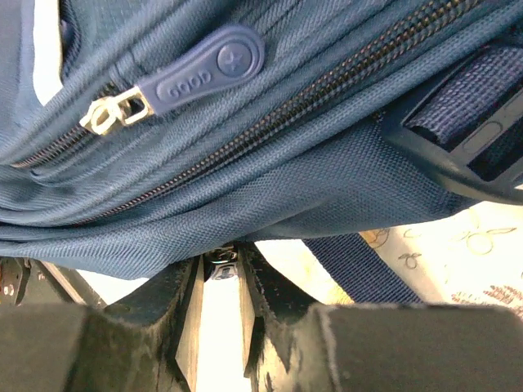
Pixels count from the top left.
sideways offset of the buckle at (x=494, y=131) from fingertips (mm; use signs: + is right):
66
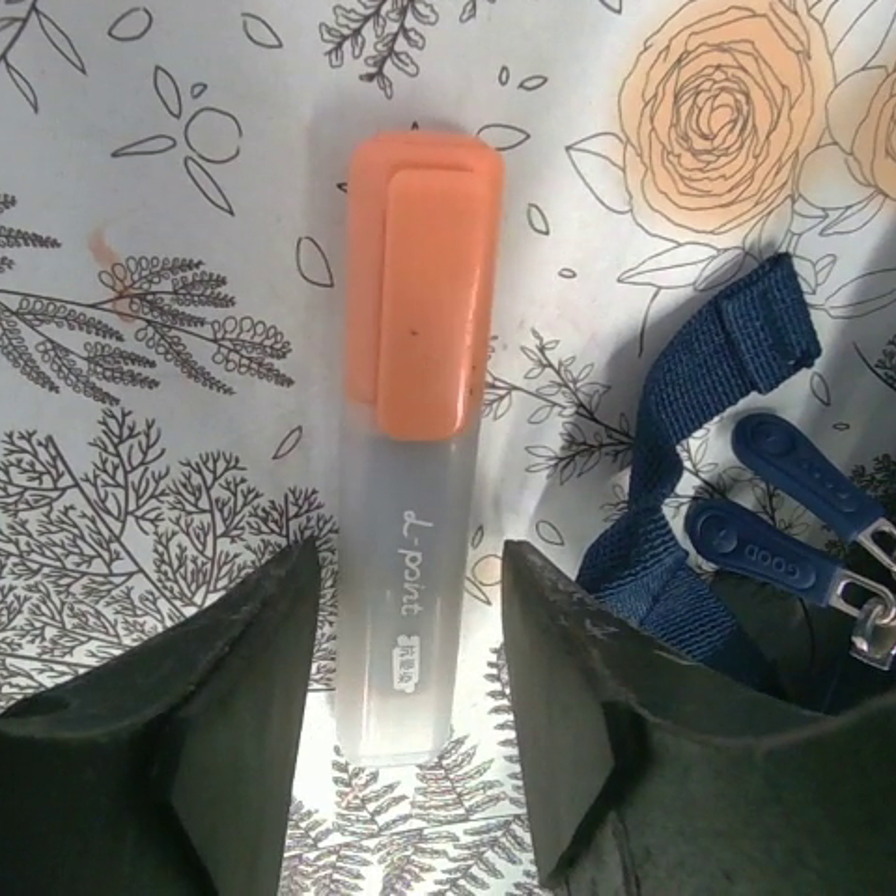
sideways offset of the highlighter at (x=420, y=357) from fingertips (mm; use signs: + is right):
4
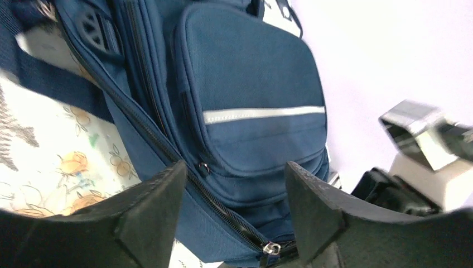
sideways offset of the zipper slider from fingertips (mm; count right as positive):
29
